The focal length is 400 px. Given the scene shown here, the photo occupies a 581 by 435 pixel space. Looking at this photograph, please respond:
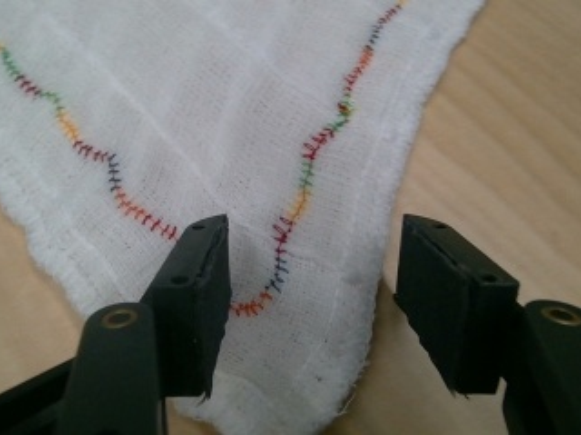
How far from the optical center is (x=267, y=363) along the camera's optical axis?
9.5cm

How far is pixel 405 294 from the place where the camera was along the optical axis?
0.301ft

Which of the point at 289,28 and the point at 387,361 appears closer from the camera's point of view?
the point at 387,361

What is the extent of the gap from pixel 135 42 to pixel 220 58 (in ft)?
0.101

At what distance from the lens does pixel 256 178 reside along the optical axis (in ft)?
0.401

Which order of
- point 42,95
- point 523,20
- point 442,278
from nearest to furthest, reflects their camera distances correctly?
point 442,278
point 42,95
point 523,20

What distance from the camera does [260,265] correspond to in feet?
0.354

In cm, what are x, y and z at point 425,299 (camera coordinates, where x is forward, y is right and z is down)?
(8.1, 2.7, 1.7)

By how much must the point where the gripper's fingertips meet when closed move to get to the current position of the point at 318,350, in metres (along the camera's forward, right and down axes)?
(-0.009, 0.001, 0.029)

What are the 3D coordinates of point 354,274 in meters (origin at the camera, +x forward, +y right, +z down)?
(0.111, 0.018, 0.016)

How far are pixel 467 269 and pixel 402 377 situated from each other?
4.8cm

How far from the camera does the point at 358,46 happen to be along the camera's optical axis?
145mm

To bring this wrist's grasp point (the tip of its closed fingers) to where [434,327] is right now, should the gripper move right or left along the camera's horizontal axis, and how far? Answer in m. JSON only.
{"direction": "right", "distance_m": 0.022}

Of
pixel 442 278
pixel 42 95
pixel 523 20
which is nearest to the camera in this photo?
pixel 442 278

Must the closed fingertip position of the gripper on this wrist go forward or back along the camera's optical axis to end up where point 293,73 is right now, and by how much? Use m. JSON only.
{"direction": "forward", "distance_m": 0.025}

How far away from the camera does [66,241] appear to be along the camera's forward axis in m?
0.111

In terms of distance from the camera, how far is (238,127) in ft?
0.420

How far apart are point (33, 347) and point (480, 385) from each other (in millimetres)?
105

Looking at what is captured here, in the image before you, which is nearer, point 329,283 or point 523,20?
point 329,283

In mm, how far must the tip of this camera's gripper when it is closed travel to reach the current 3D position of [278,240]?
10

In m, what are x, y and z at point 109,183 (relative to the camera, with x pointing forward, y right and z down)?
(0.119, -0.055, -0.010)

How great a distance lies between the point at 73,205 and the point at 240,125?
56 millimetres

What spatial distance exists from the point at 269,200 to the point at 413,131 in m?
0.055

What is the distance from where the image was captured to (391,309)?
111 mm

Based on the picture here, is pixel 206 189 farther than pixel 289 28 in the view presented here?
No

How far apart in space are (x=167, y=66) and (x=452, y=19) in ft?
0.360

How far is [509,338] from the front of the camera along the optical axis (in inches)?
2.69
